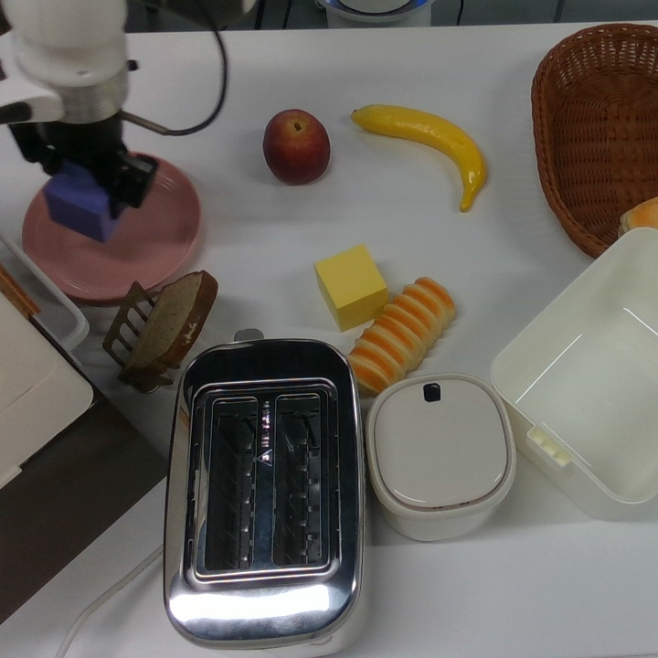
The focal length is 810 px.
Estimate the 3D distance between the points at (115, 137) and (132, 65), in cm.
7.0
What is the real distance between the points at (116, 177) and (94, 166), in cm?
3.5
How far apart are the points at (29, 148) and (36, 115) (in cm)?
14.1
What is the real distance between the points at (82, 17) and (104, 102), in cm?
9.9
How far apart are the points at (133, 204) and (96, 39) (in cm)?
22.6
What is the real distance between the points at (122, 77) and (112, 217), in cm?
21.2
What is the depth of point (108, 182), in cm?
79.3
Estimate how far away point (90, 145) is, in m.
0.72
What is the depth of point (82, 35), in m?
0.60
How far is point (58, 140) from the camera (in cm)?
71.4
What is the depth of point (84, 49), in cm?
61.5
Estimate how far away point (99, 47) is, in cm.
62.5
